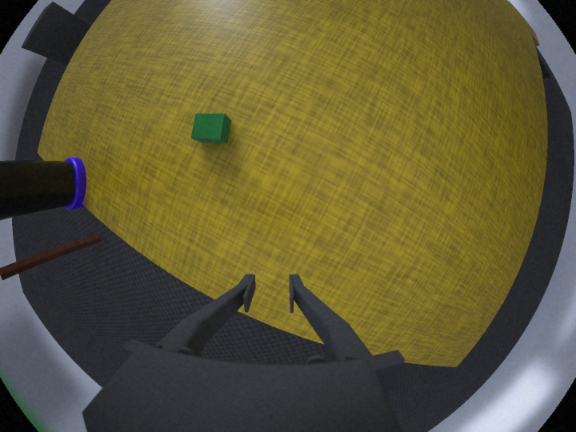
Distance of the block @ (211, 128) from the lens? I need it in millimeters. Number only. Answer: 182
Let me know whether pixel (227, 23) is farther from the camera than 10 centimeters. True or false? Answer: true
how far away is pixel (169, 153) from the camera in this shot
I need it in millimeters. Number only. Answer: 209
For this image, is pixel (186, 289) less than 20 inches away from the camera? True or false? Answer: false
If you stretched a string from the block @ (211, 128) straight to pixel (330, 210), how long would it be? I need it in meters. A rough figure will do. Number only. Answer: 0.15
